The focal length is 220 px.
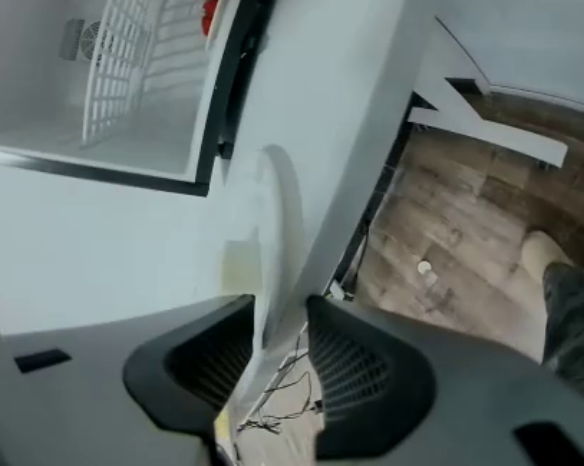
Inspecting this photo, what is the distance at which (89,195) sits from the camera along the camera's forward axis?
51.8 cm

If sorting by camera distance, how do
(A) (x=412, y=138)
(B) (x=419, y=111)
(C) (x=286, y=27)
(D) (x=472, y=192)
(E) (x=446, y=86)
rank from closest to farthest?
(C) (x=286, y=27)
(E) (x=446, y=86)
(D) (x=472, y=192)
(B) (x=419, y=111)
(A) (x=412, y=138)

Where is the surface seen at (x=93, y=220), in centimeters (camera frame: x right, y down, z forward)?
(-64.8, -1.5, 56.4)

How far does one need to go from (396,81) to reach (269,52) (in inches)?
6.96

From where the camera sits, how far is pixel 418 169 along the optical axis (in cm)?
76.8

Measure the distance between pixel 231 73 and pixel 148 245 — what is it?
678 millimetres

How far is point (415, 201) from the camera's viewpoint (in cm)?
78.6

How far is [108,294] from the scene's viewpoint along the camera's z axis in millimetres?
743

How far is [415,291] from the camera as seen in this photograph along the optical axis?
0.783 metres

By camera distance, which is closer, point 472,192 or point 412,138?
point 472,192

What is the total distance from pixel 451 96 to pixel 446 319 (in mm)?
702

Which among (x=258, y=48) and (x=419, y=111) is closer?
(x=258, y=48)

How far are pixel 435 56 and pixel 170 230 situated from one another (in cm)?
101.5

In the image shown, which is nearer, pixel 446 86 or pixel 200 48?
pixel 200 48

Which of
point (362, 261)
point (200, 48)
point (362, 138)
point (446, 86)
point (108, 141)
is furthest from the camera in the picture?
point (362, 261)

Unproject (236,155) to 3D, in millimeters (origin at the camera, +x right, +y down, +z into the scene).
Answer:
(-76, -103, 272)

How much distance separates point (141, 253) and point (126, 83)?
22.79 inches

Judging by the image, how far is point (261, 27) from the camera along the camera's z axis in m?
0.205

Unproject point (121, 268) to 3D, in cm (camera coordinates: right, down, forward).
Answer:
(-63.5, 15.9, 69.6)

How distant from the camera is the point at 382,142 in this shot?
0.090 meters

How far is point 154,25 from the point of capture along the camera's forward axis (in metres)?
0.259

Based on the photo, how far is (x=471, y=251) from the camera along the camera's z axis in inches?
23.81

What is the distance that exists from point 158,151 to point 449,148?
2.893 feet
